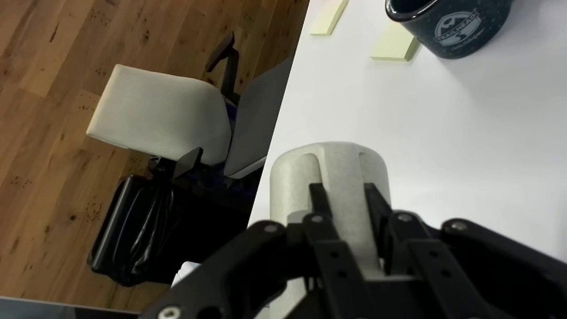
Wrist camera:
Is point [31, 141] less than 300 centimetres out from the lens? (yes/no) Answer: yes
Nearer to camera: point [383, 289], or the beige cup at pixel [288, 185]? Answer: point [383, 289]
Report the depth difference of point [228, 29] with respect to point [4, 254]. Answer in centimeters. Round it. Answer: 89 centimetres
Quick one: depth of point [25, 83]? Answer in centimeters. Round it. Answer: 171 centimetres
